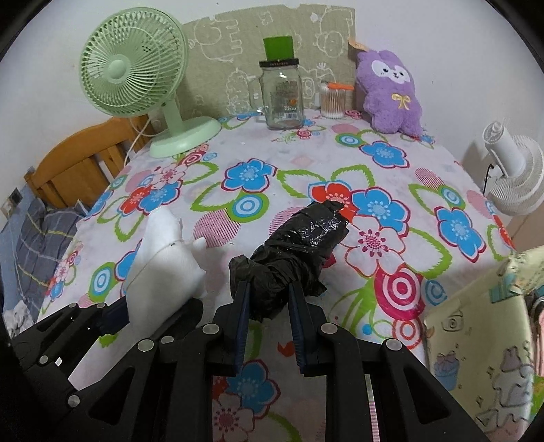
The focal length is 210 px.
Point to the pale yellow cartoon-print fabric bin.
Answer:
(478, 350)

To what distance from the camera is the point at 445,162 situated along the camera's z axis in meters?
0.284

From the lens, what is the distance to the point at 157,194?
29.6 cm

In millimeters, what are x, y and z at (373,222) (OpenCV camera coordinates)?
(108, 1, 208)

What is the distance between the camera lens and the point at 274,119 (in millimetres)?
372

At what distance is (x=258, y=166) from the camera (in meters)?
0.303

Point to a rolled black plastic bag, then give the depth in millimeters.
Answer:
[298,246], 141 millimeters

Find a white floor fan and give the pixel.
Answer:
(516,170)

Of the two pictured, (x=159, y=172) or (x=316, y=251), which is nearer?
(x=316, y=251)

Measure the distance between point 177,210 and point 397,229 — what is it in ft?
0.866

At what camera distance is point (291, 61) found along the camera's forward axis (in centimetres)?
29.7

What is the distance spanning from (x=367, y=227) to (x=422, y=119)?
512mm

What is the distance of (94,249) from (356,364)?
0.338m

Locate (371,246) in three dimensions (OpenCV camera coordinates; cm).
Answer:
(9.6, 2.3, 18.8)

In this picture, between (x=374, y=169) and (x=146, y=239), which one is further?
(x=374, y=169)

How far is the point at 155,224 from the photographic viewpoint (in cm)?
12.1

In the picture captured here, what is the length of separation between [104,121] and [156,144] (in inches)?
12.12

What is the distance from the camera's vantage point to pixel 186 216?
249 mm

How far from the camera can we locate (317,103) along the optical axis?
18.49 inches

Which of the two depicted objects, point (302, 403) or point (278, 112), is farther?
point (278, 112)
